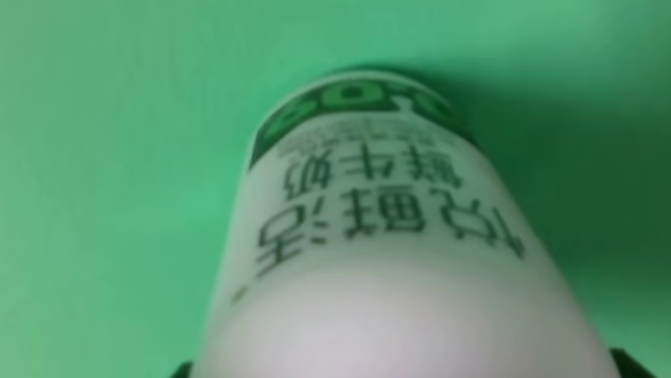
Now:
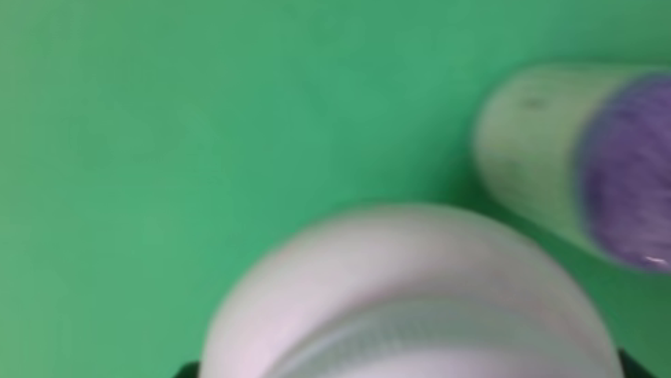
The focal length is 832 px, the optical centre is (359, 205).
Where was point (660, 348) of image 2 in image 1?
out of view
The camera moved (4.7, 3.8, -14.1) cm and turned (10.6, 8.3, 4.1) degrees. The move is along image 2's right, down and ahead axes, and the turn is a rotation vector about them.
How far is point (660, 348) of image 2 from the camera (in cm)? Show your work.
Match in image 1: out of view, so can't triangulate
Estimated depth ≈ 37.2 cm
